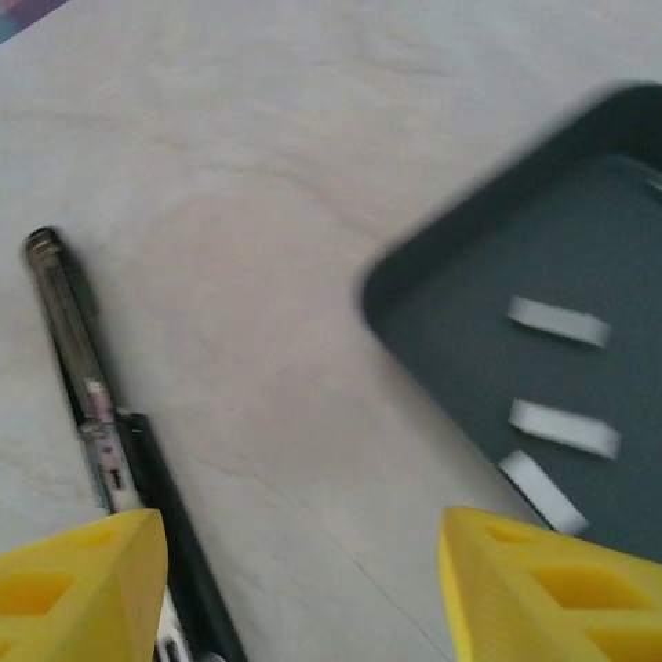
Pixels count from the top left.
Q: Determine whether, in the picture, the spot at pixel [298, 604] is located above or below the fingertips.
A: below
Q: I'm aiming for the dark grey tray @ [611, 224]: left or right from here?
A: right
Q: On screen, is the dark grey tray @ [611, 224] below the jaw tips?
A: no
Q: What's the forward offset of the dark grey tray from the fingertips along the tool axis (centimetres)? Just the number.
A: 20
